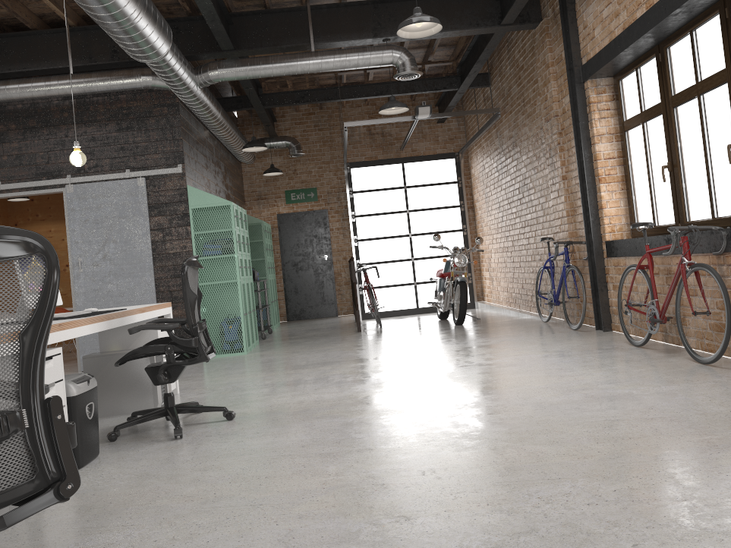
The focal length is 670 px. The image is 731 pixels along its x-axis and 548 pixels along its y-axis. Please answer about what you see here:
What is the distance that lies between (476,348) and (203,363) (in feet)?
10.1

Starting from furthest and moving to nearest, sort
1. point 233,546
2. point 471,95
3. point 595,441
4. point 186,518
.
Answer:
1. point 471,95
2. point 595,441
3. point 186,518
4. point 233,546

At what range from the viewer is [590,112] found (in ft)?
22.4

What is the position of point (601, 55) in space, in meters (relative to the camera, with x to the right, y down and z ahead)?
(2.24, -2.08, 6.34)

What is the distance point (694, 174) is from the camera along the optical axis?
5488 millimetres

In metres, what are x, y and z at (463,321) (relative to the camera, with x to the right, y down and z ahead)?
(1.33, 0.64, 9.22)

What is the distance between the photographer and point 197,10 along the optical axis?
26.5 feet

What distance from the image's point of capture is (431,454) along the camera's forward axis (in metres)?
3.18

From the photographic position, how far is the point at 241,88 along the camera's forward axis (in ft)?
38.1

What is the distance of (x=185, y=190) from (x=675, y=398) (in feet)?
19.7

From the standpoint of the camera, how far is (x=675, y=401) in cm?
373

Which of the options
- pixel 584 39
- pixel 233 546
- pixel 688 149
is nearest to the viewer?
pixel 233 546

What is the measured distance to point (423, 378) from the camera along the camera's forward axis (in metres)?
5.23

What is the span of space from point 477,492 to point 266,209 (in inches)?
430

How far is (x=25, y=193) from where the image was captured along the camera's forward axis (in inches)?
313

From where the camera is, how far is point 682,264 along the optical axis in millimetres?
4824

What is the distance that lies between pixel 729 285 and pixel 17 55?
7.73 m

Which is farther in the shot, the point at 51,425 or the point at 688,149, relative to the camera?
the point at 688,149

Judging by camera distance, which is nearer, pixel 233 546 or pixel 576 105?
pixel 233 546

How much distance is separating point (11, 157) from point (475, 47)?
20.5ft

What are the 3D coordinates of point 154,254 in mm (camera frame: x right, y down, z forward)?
(-2529, -233, 8021)

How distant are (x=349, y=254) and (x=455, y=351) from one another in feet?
22.3

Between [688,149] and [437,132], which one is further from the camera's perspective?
[437,132]
